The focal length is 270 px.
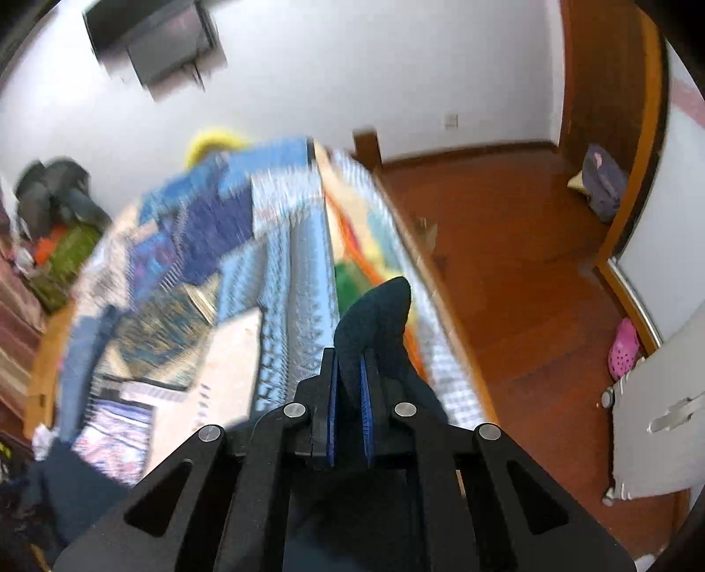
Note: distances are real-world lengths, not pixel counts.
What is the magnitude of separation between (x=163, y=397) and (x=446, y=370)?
0.373 m

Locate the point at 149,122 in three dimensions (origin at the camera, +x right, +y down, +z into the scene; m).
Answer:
(-1.005, -0.877, 0.918)

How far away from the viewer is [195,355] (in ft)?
1.036

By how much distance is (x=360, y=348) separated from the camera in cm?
11.9

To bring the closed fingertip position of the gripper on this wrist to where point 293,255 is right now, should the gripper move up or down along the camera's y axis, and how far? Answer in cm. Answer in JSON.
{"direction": "up", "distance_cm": 8.2}

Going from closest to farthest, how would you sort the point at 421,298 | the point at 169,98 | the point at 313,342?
the point at 313,342, the point at 421,298, the point at 169,98

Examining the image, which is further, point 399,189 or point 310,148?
point 399,189

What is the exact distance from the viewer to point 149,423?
0.253m

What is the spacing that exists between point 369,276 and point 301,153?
0.382m

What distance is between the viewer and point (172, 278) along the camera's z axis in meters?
0.442

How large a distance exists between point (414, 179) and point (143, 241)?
125.5 centimetres

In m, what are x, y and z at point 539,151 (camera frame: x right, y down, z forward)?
(1.322, -0.956, 1.301)

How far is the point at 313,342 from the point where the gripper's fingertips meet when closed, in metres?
0.125

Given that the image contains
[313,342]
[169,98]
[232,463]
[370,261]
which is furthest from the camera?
[169,98]

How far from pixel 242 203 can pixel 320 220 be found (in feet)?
0.652

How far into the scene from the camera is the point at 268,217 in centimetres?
40.3

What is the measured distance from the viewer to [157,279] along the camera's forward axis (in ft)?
1.503

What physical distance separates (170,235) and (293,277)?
1.352 ft

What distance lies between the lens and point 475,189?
117.8 cm

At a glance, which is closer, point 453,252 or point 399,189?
point 453,252

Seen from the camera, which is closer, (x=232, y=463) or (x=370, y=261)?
(x=232, y=463)

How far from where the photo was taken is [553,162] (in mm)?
1205

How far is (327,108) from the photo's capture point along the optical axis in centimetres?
112.9

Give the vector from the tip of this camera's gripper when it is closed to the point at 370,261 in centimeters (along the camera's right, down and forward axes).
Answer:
(2.7, -7.0, 16.7)

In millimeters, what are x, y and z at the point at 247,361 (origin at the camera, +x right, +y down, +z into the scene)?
(-100, 72, 262)

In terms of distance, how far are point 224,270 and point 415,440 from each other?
1.312 ft

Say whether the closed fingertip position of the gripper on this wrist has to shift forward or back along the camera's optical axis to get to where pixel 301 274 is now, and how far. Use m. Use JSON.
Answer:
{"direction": "forward", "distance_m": 0.178}
